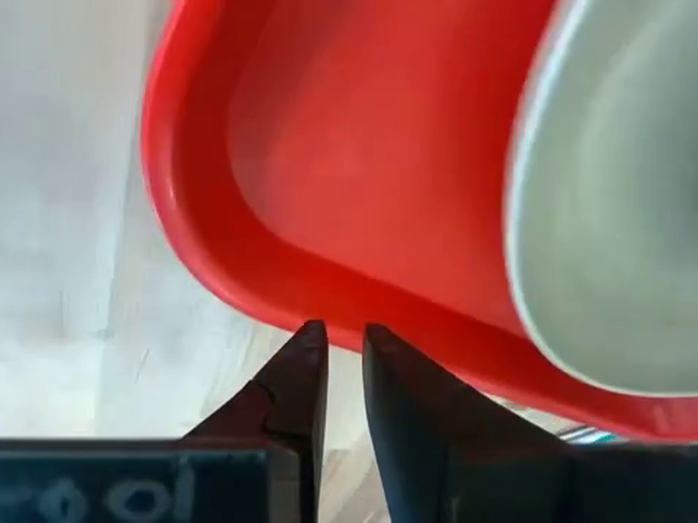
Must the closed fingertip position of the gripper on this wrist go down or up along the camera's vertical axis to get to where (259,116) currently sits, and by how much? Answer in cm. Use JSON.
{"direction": "up", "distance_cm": 6.4}

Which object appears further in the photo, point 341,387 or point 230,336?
point 341,387

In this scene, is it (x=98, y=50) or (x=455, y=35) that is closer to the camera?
(x=98, y=50)

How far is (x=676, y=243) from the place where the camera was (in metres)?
0.174

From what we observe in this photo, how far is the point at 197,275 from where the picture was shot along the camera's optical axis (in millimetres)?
148

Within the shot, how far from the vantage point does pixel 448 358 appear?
0.603 ft

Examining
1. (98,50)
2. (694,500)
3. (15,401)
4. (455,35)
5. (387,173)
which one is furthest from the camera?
(15,401)

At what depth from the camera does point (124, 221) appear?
0.152 metres

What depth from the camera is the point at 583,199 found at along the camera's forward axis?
15.5 cm

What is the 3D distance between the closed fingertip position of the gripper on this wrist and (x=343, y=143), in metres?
0.072

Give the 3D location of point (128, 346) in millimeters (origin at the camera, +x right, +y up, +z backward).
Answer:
(-91, -35, -186)

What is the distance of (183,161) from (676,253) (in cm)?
17.0

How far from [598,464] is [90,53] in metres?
0.141

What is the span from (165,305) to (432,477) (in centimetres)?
13.9

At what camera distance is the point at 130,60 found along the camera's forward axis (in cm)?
12.3

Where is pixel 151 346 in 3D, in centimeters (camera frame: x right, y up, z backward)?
(-8.2, -3.5, -18.9)

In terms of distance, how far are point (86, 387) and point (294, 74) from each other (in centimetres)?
15.8

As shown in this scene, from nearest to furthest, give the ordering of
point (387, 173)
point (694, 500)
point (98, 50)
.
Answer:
point (694, 500), point (98, 50), point (387, 173)

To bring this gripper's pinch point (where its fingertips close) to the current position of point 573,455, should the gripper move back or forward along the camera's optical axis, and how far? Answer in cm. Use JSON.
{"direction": "back", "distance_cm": 7.2}

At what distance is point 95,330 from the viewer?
6.96 inches

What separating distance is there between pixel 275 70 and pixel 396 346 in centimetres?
8.9

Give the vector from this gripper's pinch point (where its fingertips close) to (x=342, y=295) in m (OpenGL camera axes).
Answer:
(-0.003, 0.007, -0.064)

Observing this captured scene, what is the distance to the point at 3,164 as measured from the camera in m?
0.132

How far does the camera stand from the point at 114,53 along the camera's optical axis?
12.1cm

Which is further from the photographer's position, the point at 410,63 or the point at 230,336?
the point at 230,336

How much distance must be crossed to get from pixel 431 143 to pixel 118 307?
5.07 inches

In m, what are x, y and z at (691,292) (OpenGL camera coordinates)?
(0.123, -0.011, -0.180)
